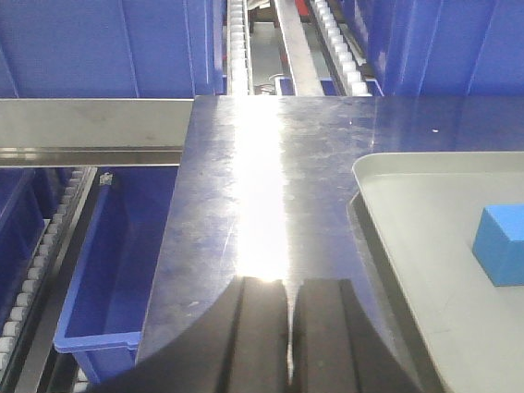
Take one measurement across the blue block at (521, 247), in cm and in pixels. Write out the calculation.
Actual size: about 4.7 cm
Edge pixels: (521, 204), (521, 284)
Apparent size = 284 - 204 = 80 px
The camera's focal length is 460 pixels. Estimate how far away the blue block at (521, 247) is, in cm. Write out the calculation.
Depth = focal length * actual size / apparent size = 460 * 4.7 / 80 = 27.0 cm
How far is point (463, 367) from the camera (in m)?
0.227
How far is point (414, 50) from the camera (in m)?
0.538
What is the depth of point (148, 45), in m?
0.513
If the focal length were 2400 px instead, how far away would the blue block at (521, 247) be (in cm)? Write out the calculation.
Depth = focal length * actual size / apparent size = 2400 * 4.7 / 80 = 141.0 cm
